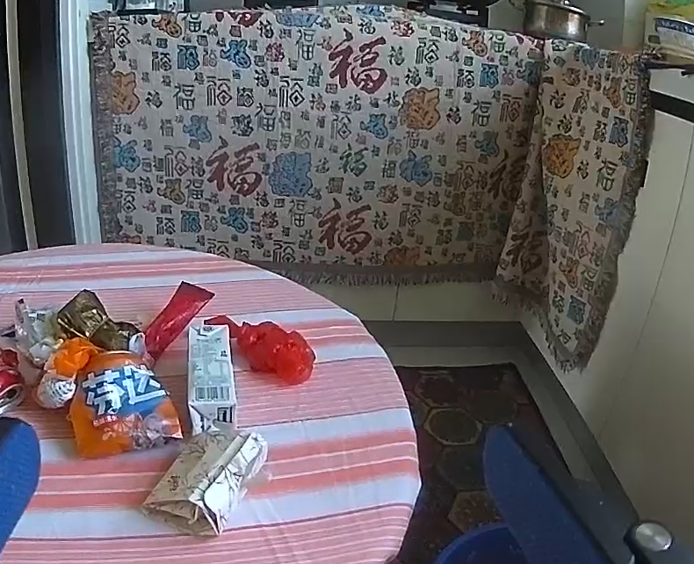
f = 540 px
**Question:** the camera and the spot at pixel 435,254 less than 0.9 m apart? Reply YES or NO.
**Answer:** NO

**Question:** In terms of distance from the camera, by what margin does the spot at pixel 164,134 exceed the spot at pixel 678,173 in metres? Answer in a sentence.
**Answer:** The spot at pixel 164,134 is more remote from the camera than the spot at pixel 678,173 by 0.30 m.

**Question:** If I drew a straight line from the spot at pixel 27,116 to the spot at pixel 164,134, how long would it be in metres? Answer in a sentence.
**Answer:** The vector from the spot at pixel 27,116 to the spot at pixel 164,134 has a length of 0.30 m.

**Question:** Is it the case that the spot at pixel 219,502 is closer to the camera than the spot at pixel 27,116? Reply YES or NO.
**Answer:** YES

**Question:** Can you see whether the spot at pixel 146,128 or the spot at pixel 620,182 is farther from the camera? Answer in a sentence.
**Answer:** As for the spot at pixel 146,128 and the spot at pixel 620,182, the farther away is the spot at pixel 146,128.

**Question:** How far does the spot at pixel 219,502 sit from the spot at pixel 620,182 in metres? Answer in a sentence.
**Answer:** A straight line from the spot at pixel 620,182 to the spot at pixel 219,502 would be 0.86 m long.

**Question:** How far apart, point to point, are the spot at pixel 146,128 and the spot at pixel 435,254 in metres? Answer in a sentence.
**Answer:** The direct distance between the spot at pixel 146,128 and the spot at pixel 435,254 works out to 0.71 m.

